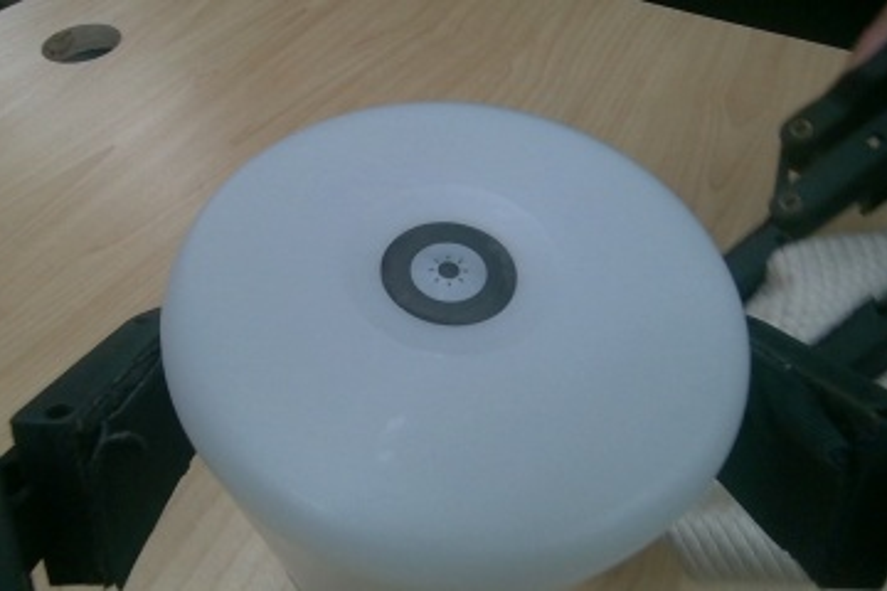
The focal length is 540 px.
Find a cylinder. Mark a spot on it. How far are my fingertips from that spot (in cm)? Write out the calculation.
Where the fingertips would meet: at (423, 331), depth ≈ 11.4 cm
Cylinder: at (447, 370), depth ≈ 5.9 cm
Forward = object depth − fingertip depth = 5.9 − 11.4 = -5.5 cm
Right of the fingertips ≈ -0.2 cm
Down from the fingertips ≈ 0.1 cm
Distance = √(forward² + right² + down²) = √((-5.5)² + (-0.2)² + 0.1²) = 5.5 cm
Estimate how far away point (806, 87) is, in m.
0.308
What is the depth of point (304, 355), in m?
0.061
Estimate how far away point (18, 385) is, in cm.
19.9
